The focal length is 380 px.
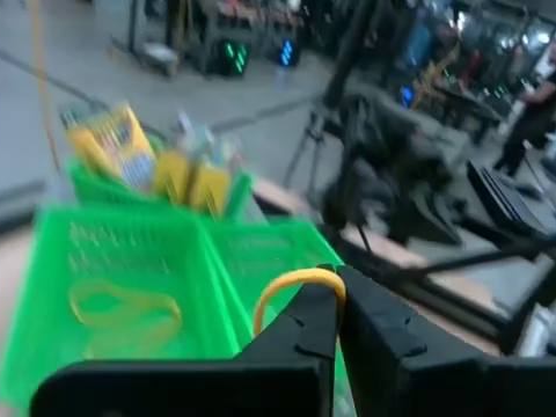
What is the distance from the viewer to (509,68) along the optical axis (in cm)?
368.1

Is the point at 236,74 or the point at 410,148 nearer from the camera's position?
the point at 410,148

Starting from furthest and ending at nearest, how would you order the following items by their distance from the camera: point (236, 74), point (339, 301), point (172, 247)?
point (236, 74) > point (172, 247) > point (339, 301)

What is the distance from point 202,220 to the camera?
0.323m

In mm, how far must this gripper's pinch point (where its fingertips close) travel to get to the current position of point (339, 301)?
24

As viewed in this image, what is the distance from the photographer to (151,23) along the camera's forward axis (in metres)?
4.934

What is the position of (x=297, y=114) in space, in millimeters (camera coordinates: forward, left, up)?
(4697, -247, 1179)

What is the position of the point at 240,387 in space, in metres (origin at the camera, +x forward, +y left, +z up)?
(0.035, 0.003, -0.017)

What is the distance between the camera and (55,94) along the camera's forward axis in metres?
3.085

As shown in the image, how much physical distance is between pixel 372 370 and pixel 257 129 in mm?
3835

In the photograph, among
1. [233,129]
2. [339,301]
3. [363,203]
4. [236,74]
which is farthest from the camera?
[236,74]

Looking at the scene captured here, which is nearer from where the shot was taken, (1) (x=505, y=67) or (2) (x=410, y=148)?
(2) (x=410, y=148)

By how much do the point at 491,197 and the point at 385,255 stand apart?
0.474 meters

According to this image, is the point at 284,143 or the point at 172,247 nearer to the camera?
the point at 172,247

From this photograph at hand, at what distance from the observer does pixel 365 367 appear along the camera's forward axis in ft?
0.241

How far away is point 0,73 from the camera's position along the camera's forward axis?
3094 millimetres

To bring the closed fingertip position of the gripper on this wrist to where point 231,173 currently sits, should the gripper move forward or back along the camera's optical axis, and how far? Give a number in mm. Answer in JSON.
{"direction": "forward", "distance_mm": 208}

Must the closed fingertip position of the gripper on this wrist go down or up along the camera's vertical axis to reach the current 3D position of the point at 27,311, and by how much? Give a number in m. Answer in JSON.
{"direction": "down", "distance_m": 0.036}

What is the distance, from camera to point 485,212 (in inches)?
37.64

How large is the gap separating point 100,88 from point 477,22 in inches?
143.95

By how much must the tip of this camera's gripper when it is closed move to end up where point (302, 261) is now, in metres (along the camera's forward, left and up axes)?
(0.266, -0.009, -0.033)

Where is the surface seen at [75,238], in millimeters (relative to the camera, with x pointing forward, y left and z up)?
(290, 151, -22)

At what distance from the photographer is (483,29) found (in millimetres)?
3612

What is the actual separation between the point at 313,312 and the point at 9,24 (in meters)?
5.318

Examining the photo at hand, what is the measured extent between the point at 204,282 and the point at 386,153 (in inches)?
13.46

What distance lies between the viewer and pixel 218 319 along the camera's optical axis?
0.808 feet

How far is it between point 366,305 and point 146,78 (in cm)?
450.5
